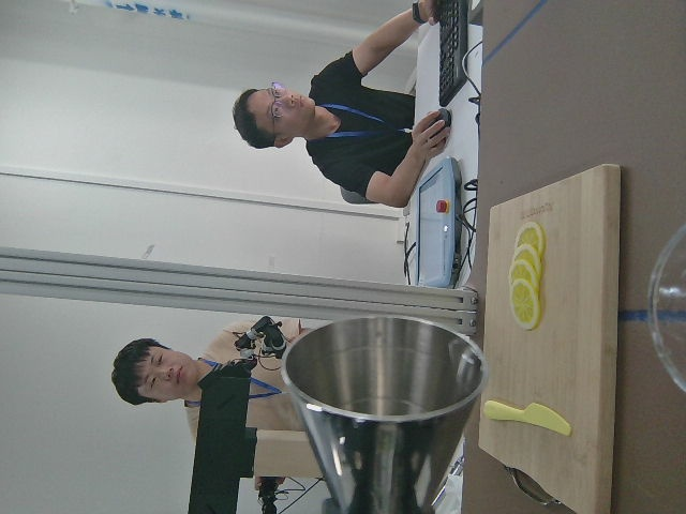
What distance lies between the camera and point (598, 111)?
51.5cm

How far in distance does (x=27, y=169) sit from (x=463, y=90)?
2.273 metres

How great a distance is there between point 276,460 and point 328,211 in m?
1.662

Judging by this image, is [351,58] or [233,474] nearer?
[233,474]

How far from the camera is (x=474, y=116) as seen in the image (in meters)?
1.091

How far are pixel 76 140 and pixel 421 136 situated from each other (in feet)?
6.638

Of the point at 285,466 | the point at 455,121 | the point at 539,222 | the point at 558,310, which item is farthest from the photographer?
the point at 285,466

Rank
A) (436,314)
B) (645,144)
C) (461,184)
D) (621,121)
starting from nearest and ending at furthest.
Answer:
1. (645,144)
2. (621,121)
3. (436,314)
4. (461,184)

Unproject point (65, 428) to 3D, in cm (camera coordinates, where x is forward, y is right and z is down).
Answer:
(238.0, -133.0, 81.1)

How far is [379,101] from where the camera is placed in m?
1.729

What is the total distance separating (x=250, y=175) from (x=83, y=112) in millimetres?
904

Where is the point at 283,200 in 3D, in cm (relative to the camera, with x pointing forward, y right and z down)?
(270.1, -32.5, -32.1)

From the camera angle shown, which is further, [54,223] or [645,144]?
[54,223]

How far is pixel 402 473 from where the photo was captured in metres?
0.175

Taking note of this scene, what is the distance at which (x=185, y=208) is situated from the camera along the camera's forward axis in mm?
2611

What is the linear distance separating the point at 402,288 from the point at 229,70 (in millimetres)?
2396

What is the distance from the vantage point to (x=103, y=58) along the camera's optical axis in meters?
2.628

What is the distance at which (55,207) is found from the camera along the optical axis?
2.493 m

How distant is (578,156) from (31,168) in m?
2.681

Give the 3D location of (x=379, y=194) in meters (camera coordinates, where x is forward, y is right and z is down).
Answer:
(1.556, 0.114, -0.205)

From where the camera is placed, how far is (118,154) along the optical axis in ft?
8.463

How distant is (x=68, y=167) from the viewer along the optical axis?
2.526m
